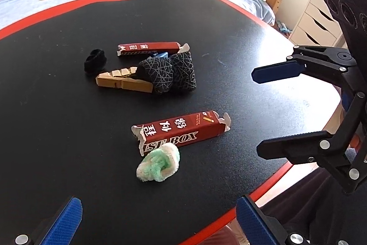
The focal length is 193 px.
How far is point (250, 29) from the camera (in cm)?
33.4
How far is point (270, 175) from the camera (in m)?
0.168
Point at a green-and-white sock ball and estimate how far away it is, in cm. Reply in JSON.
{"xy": [158, 167], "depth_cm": 14.3}
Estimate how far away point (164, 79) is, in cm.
17.9
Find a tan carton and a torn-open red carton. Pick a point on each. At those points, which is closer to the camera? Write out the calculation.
Tan carton: at (122, 81), depth ≈ 18.9 cm
Torn-open red carton: at (182, 131), depth ≈ 16.3 cm
Compare the depths: 16.3 < 18.9
Closer: torn-open red carton
